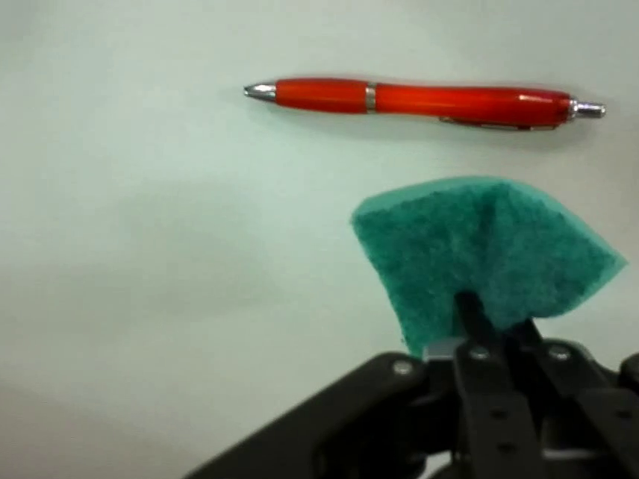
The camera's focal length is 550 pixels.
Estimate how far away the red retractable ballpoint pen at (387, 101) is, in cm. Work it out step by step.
Physical size ≈ 13.7 cm
Edges: (245, 94), (605, 112)
Apparent size = √((605 − 245)² + (112 − 94)²) = 360 px
Depth = focal length × physical size / apparent size = 550 × 13.7 / 360 = 20.9 cm
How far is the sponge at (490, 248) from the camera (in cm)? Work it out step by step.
Physical size ≈ 5.9 cm
Edges: (380, 280), (582, 222)
Apparent size = √((582 − 380)² + (280 − 222)²) = 210 px
Depth = focal length × physical size / apparent size = 550 × 5.9 / 210 = 15.5 cm
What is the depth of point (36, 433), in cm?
31.5
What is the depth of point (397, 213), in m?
0.153
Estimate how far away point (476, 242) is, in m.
0.155
